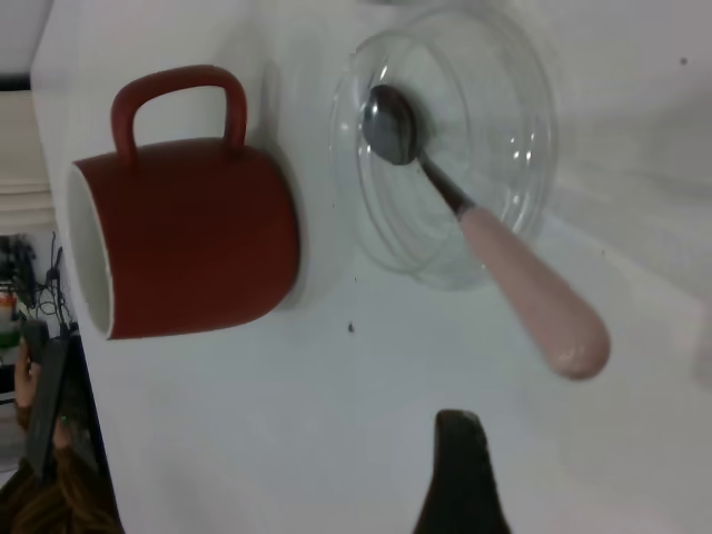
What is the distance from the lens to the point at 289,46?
0.982 ft

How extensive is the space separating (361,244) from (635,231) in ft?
0.413

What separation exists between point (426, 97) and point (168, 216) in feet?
0.394

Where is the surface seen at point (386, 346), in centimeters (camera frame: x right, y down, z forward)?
(1.5, 3.0, 27.6)

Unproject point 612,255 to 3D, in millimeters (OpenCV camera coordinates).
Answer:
(69, -5, 179)

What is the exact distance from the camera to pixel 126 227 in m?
0.272

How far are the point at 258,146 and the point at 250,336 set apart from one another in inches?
4.56

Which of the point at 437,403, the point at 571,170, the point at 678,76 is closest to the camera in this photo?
the point at 678,76

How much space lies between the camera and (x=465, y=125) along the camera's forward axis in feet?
0.709

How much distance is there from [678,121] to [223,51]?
257mm

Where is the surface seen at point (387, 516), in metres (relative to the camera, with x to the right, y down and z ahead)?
(0.016, 0.107, 0.299)

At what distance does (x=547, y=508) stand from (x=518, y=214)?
9.3 centimetres

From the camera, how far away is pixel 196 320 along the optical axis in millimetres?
305

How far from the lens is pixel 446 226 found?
0.232m

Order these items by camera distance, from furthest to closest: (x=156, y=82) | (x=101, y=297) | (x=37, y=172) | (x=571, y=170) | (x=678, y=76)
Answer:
(x=37, y=172)
(x=101, y=297)
(x=156, y=82)
(x=571, y=170)
(x=678, y=76)

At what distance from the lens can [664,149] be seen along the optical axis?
162mm

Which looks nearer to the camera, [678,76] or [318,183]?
[678,76]

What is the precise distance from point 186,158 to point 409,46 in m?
0.121

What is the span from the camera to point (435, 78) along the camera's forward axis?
22.4 centimetres

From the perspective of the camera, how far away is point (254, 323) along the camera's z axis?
1.276ft

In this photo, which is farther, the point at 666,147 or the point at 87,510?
the point at 87,510

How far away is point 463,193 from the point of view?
220 millimetres

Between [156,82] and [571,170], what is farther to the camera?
[156,82]
